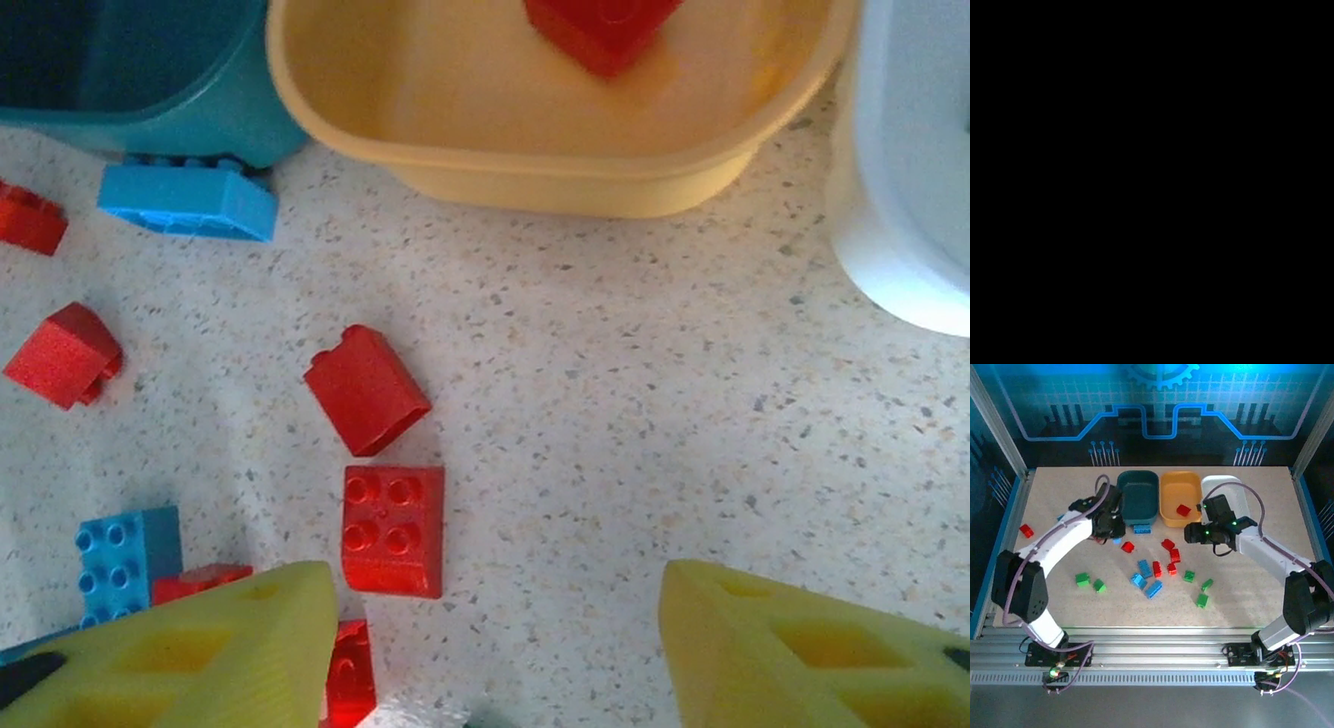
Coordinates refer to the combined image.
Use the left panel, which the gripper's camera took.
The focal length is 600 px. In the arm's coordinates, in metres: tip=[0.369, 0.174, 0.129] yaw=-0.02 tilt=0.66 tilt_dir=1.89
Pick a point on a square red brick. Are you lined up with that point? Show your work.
Square red brick: at (396, 528)
Spot straight below the gripper: (581, 521)
Error right in the picture ≈ -0.058 m
Error up in the picture ≈ -0.001 m
Picture right, in the arm's axes = (cos(yaw), sin(yaw)) = (cos(-0.02), sin(-0.02)) = (1.000, -0.020)
Picture up, in the arm's axes = (-sin(yaw), cos(yaw)) = (0.020, 1.000)
Move = error right × picture right + error up × picture up = -0.058 × (1.000, -0.020) + (-0.001) × (0.020, 1.000) = (-0.058, 0.000) m
Goal = tip + move = (0.369, 0.174) + (-0.058, 0.000) = (0.311, 0.174) m
Distance to move = √((-0.058)² + 0.000²) = 0.058 m
Lined up (within 0.02 m)? 0.058 ≥ 0.02, so no
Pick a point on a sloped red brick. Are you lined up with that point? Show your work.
Sloped red brick: at (367, 389)
Spot straight below the gripper: (581, 521)
Error right in the picture ≈ -0.073 m
Error up in the picture ≈ 0.048 m
Picture right, in the arm's axes = (cos(yaw), sin(yaw)) = (cos(-0.02), sin(-0.02)) = (1.000, -0.020)
Picture up, in the arm's axes = (-sin(yaw), cos(yaw)) = (0.020, 1.000)
Move = error right × picture right + error up × picture up = -0.073 × (1.000, -0.020) + 0.048 × (0.020, 1.000) = (-0.072, 0.049) m
Goal = tip + move = (0.369, 0.174) + (-0.072, 0.049) = (0.297, 0.223) m
Distance to move = √((-0.072)² + 0.049²) = 0.087 m
Lined up (within 0.02 m)? 0.087 ≥ 0.02, so no
